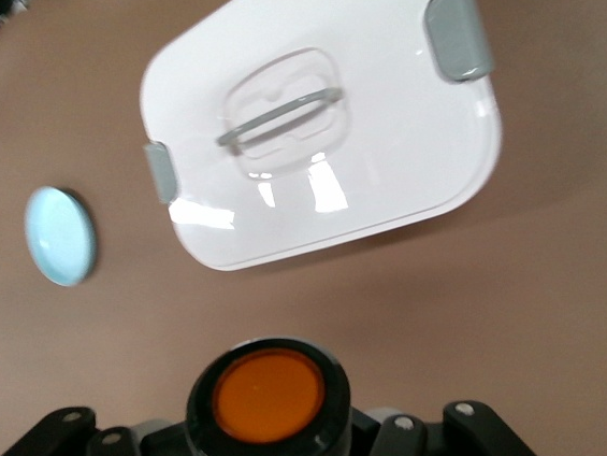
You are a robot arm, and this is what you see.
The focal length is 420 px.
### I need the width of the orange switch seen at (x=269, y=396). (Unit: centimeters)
Best guess: 2.7cm.

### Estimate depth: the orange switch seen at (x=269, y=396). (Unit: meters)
Roughly 0.098m.

